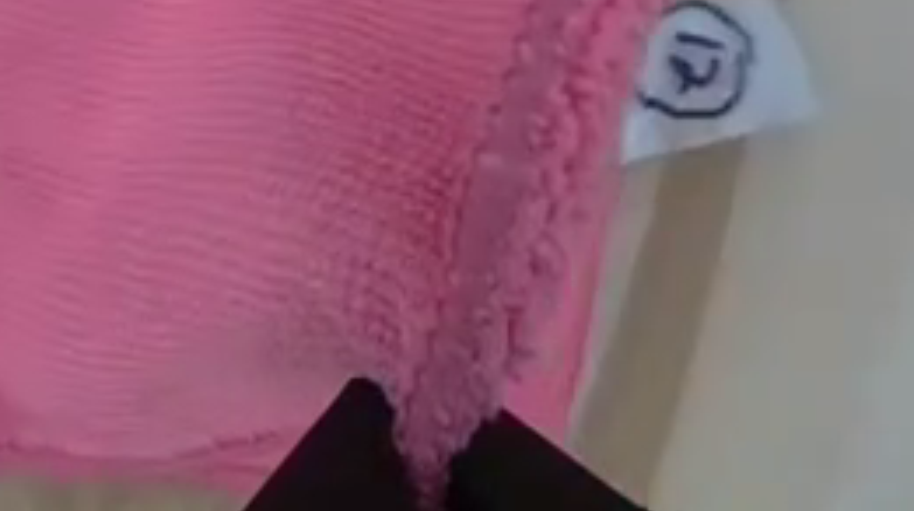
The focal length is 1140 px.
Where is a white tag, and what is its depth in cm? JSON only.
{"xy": [723, 71], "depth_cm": 16.8}
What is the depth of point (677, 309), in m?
0.173
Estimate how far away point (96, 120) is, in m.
0.154
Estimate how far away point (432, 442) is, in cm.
8.9
